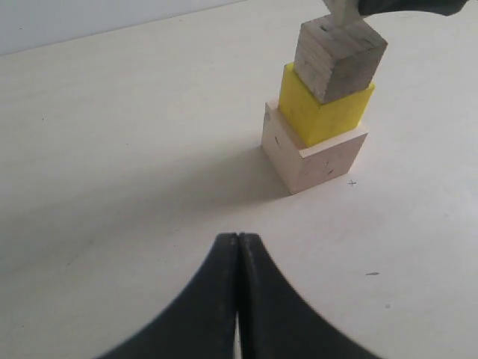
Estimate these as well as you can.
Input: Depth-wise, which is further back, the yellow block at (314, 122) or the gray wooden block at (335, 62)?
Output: The yellow block.
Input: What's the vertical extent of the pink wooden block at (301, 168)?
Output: Around 79 millimeters.
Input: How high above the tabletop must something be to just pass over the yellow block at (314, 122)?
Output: Around 136 millimeters.
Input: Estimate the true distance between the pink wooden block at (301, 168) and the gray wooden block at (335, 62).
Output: Around 129 millimeters.
